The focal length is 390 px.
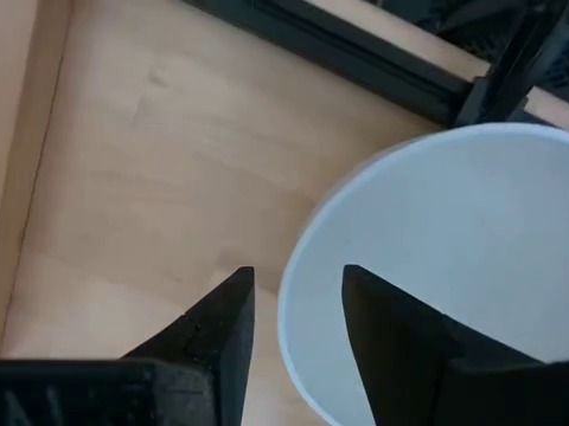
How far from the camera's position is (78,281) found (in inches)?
8.69

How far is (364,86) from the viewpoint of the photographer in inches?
7.46

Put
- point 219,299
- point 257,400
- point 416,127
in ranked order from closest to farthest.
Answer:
point 219,299 → point 416,127 → point 257,400

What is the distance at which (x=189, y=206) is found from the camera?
0.209m

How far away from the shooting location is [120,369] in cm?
3.3

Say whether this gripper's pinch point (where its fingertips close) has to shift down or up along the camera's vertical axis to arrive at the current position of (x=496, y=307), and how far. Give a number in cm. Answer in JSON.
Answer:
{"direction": "down", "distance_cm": 3.3}

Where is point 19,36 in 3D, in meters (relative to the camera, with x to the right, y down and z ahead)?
(-0.114, -0.076, 0.156)

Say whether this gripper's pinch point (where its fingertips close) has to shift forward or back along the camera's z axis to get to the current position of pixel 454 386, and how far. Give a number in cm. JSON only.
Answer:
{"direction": "back", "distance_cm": 5.3}

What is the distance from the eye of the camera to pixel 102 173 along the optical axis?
0.200 metres

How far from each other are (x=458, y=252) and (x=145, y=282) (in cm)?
17.8

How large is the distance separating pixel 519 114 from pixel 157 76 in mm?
172

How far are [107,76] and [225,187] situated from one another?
0.267ft

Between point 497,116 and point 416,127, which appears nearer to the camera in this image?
point 497,116

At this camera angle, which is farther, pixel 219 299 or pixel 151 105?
pixel 151 105

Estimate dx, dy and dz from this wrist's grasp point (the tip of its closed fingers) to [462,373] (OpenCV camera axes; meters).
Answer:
(0.022, 0.003, -0.055)

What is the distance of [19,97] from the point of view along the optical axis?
0.162 m

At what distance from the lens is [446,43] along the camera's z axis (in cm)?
18.7

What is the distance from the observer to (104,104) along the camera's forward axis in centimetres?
18.9

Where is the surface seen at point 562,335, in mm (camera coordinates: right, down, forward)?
(140, 62, 200)

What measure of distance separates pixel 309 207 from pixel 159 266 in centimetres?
9.5

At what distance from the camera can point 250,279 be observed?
0.094 m

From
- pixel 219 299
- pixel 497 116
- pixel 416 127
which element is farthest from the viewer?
pixel 416 127

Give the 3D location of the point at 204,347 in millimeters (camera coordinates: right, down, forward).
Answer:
(-13, 22, 60)

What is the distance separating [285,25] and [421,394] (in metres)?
0.159

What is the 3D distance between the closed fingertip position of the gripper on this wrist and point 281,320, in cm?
4.8

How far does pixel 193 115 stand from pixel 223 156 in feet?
0.085
